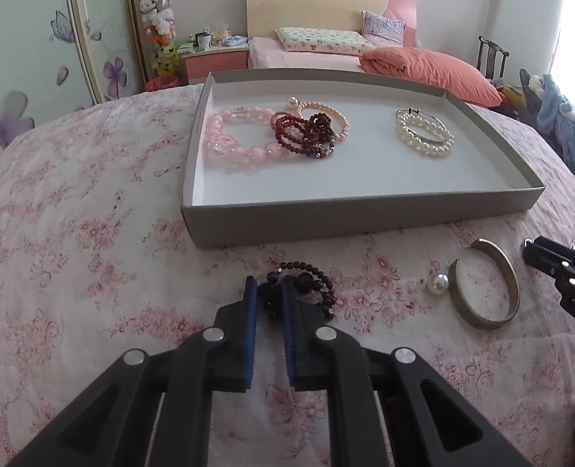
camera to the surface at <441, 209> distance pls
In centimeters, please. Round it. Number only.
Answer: 15
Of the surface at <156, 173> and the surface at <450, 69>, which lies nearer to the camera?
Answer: surface at <156, 173>
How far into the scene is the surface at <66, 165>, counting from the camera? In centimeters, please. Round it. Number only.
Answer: 19
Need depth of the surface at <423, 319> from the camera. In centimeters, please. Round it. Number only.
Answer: 12
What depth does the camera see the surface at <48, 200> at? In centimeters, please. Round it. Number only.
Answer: 16
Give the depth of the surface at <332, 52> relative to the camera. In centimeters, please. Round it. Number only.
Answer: 139
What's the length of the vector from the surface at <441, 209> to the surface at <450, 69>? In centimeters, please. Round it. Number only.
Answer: 129
